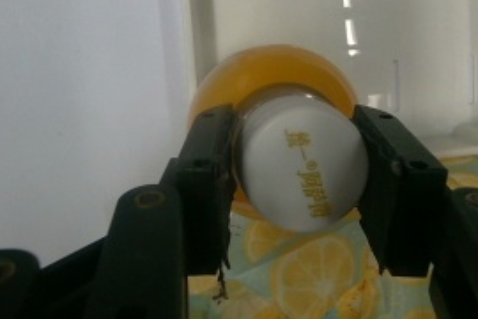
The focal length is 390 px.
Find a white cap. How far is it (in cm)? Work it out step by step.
Location: (303, 153)
Edge pixels: (302, 96), (302, 231)
Apparent size = 231 - 96 = 135 px
Actual size ≈ 3.1 cm
Distance = focal length * actual size / apparent size = 390 * 3.1 / 135 = 9.0 cm
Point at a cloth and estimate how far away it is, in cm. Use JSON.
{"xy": [305, 284], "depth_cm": 17.9}
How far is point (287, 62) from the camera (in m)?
0.128
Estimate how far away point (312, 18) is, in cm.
24.8
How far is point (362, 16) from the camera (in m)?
0.251
